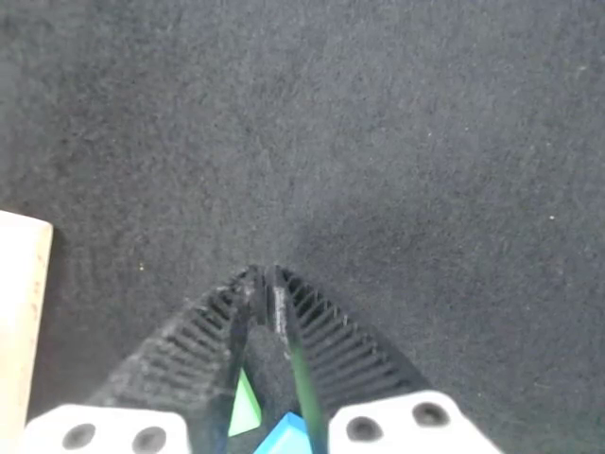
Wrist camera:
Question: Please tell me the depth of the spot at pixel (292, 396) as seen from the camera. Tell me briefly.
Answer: The depth is 0.151 meters.

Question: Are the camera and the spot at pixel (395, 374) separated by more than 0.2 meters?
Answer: No

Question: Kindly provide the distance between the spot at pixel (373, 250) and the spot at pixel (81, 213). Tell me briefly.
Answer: Approximately 0.095 meters.

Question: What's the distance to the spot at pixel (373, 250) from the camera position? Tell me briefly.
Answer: I'd say 0.142 meters.

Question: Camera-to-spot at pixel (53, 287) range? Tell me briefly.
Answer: Maybe 0.141 meters.

